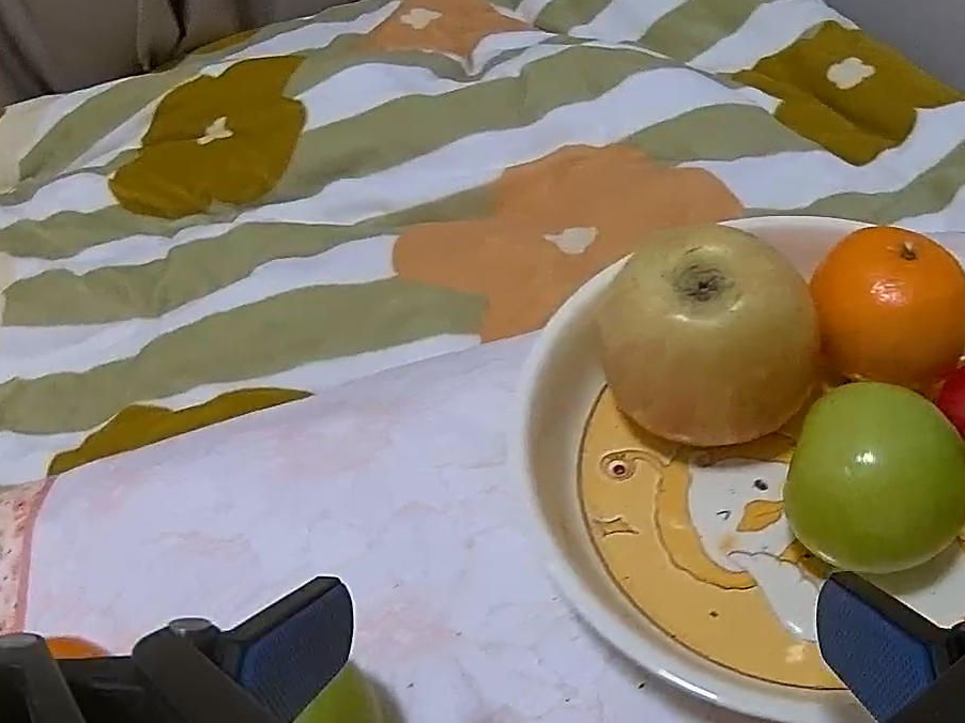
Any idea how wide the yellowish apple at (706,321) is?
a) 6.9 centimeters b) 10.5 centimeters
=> a
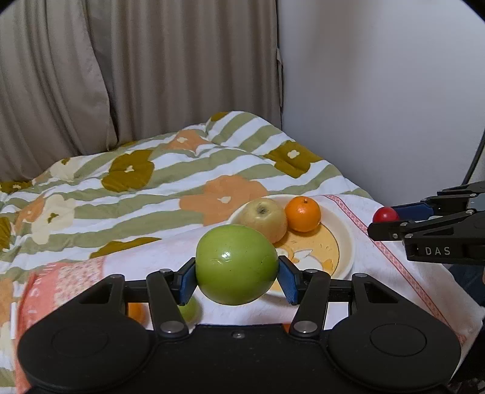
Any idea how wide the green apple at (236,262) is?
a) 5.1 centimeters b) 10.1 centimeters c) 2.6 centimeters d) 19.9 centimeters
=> a
